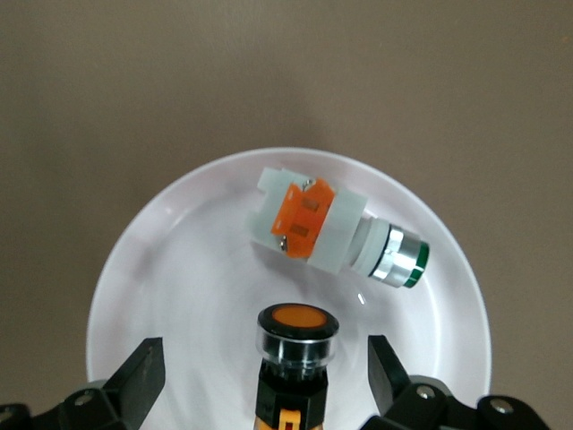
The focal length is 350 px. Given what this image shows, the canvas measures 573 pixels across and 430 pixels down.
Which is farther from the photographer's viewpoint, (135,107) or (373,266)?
(135,107)

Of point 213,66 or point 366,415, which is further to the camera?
point 213,66

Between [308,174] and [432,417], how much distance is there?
0.108 meters

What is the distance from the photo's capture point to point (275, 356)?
0.132 m

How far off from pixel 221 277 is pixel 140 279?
0.041 meters

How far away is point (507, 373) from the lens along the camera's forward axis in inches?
6.63

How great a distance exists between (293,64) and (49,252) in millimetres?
164

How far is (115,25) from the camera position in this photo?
0.191m

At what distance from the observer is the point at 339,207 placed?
0.148 metres

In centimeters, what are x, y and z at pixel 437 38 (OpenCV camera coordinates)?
(7.8, -9.4, 18.1)

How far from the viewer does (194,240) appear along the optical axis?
0.578ft

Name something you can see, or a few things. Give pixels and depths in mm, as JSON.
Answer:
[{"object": "switch", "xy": [297, 336], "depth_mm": 131}]

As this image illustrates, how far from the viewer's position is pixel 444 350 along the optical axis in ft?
0.536

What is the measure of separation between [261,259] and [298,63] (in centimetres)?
10.6

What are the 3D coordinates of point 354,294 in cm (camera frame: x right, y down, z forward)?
(3.3, 3.9, 17.3)

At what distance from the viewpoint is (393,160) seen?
17.8 centimetres

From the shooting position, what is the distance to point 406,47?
182 mm
